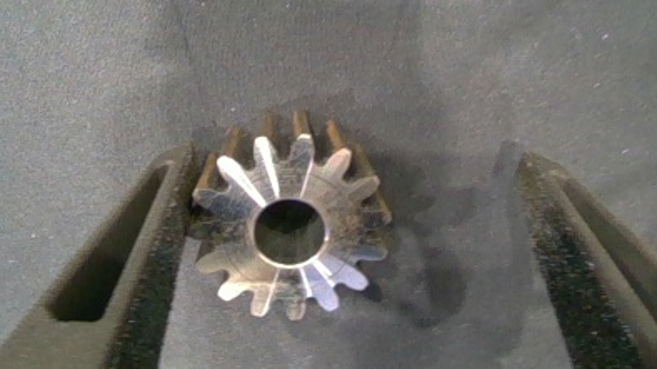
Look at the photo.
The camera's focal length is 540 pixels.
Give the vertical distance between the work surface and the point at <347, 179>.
It's 28 mm up.

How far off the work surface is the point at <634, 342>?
Its height is 68 mm.

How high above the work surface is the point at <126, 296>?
Its height is 58 mm.

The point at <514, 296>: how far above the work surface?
It's 0 mm up.

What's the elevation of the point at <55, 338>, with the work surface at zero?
It's 65 mm up.

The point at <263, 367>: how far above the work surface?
Its height is 0 mm.

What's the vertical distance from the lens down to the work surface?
It's 129 mm up.

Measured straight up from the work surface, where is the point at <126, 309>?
Its height is 60 mm.

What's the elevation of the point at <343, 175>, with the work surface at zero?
Its height is 28 mm.

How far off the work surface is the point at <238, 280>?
It's 32 mm up.

